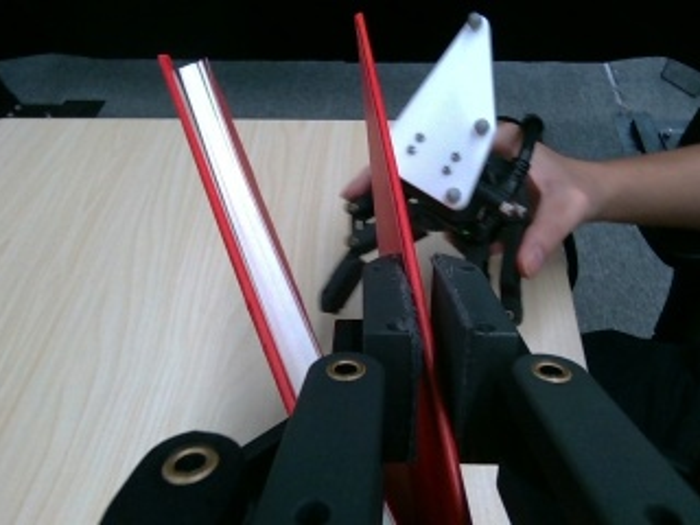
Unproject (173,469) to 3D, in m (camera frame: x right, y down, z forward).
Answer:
(-0.021, 0.024, 0.057)

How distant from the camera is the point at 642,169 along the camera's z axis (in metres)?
0.330

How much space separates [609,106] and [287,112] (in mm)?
1032

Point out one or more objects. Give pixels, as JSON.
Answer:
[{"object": "page block", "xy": [243, 219]}]

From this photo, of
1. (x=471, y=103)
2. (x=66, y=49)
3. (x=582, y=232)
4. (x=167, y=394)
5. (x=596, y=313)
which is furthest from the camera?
(x=66, y=49)

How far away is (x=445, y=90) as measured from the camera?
0.701ft

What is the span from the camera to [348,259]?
11.53 inches

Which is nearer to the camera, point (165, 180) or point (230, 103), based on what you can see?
point (165, 180)

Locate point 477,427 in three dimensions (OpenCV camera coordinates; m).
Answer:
(0.022, 0.028, 0.079)

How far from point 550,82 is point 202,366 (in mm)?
1604

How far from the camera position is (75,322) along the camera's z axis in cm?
38.1

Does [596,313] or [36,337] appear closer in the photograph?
[36,337]

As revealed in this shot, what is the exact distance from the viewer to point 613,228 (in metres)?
1.173

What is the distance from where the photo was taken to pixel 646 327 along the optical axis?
100.8 centimetres

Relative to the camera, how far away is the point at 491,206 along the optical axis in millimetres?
240

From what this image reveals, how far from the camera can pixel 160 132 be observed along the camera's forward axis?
20.18 inches

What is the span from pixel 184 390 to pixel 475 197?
0.242 meters

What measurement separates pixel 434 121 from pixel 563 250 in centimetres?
22.2
